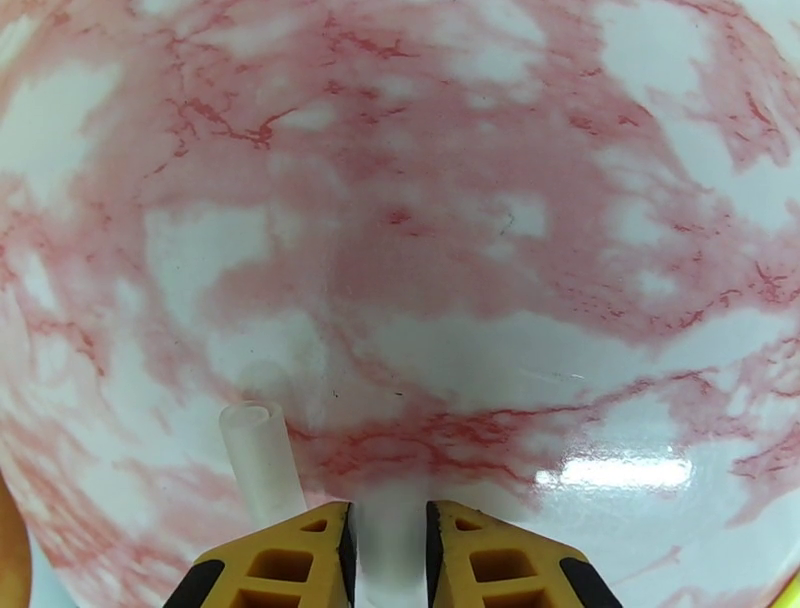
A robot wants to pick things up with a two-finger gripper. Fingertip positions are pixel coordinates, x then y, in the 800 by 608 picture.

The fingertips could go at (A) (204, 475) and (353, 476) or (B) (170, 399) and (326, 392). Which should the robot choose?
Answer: A

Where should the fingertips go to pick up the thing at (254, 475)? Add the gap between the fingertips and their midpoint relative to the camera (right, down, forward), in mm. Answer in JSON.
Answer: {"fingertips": [[255, 512], [273, 384]], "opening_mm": 43, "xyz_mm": [-32, 36, 97]}

